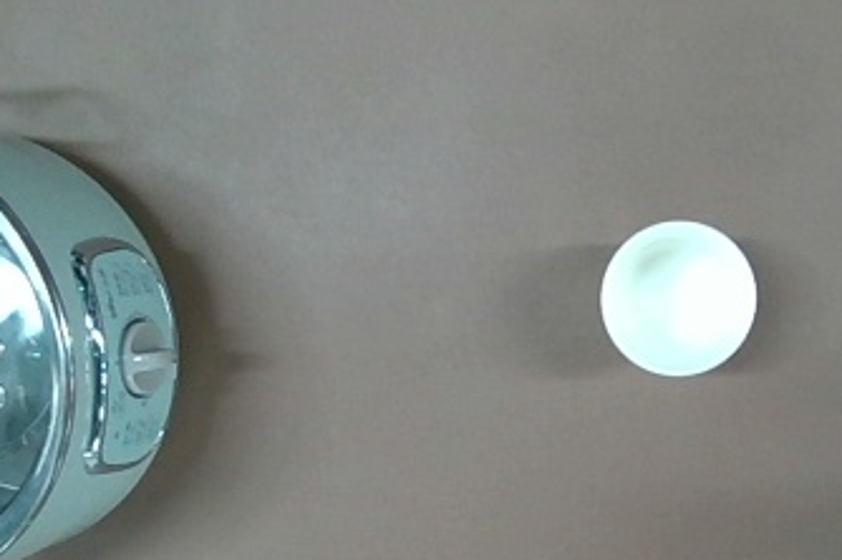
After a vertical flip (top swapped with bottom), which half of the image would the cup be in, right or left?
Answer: right
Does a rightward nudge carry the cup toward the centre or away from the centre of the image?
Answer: away from the centre
